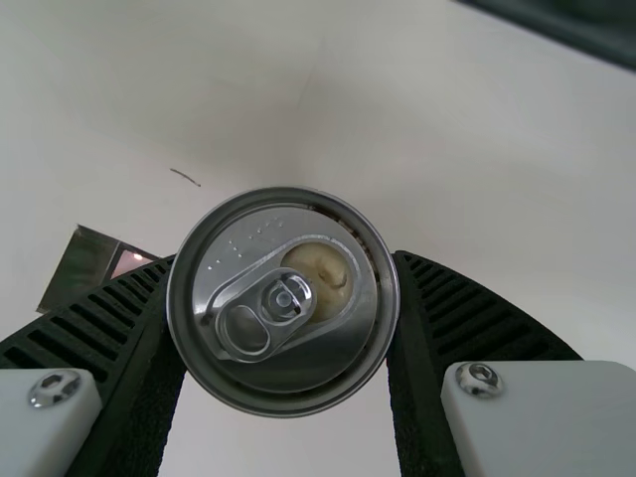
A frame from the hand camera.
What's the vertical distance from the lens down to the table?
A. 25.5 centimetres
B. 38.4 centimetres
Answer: A
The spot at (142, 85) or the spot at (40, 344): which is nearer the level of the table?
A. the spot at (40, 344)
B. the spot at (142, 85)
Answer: B
